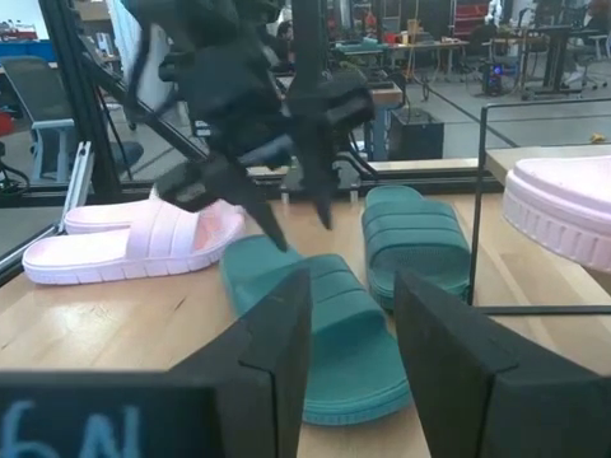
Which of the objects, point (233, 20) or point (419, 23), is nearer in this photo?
point (233, 20)

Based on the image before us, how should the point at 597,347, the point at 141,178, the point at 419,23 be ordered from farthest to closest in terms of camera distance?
the point at 419,23, the point at 141,178, the point at 597,347

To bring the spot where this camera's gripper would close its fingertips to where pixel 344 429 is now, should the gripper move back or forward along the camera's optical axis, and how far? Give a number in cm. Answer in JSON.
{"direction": "forward", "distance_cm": 16.1}

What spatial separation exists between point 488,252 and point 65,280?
0.477 m

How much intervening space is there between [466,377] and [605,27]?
203.81 inches

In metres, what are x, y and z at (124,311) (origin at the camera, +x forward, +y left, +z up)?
(0.419, 0.182, -0.083)

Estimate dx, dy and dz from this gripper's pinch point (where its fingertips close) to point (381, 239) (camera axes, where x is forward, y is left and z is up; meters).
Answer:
(0.288, -0.060, 0.008)

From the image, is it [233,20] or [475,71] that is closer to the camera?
[233,20]

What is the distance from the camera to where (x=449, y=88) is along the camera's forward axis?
4.172 meters

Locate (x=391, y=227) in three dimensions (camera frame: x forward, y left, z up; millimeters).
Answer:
(409, -86, 2)

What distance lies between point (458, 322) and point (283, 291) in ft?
0.122

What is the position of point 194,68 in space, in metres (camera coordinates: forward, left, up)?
(0.286, 0.077, 0.111)

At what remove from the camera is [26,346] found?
380mm

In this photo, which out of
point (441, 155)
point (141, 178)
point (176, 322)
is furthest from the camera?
point (441, 155)

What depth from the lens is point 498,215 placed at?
55.2 centimetres

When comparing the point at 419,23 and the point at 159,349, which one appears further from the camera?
the point at 419,23

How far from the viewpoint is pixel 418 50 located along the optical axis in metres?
4.047

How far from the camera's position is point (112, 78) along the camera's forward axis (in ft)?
2.030

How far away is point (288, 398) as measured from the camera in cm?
7.4

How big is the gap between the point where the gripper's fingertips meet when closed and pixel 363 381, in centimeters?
17.7

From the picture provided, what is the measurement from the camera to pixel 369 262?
398 mm

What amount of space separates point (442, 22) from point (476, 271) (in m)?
4.297

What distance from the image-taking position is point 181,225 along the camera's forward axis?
0.477 m

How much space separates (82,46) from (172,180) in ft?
1.344

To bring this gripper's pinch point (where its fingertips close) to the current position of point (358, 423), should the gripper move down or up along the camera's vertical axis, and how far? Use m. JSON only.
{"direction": "down", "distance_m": 0.112}

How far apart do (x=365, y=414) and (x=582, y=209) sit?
0.166m

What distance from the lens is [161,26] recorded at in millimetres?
298
